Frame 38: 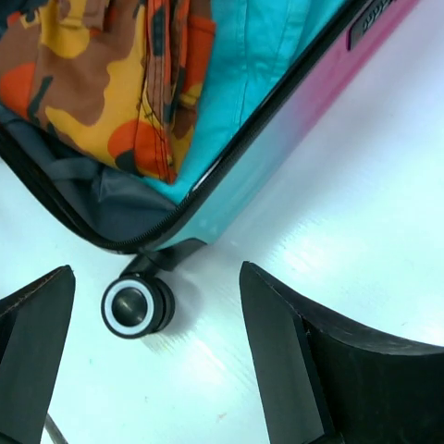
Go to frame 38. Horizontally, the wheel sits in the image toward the left.
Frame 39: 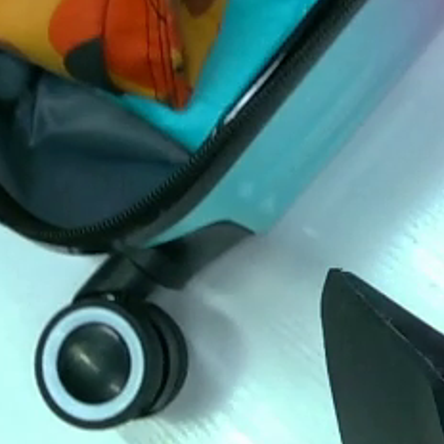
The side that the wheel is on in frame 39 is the left.
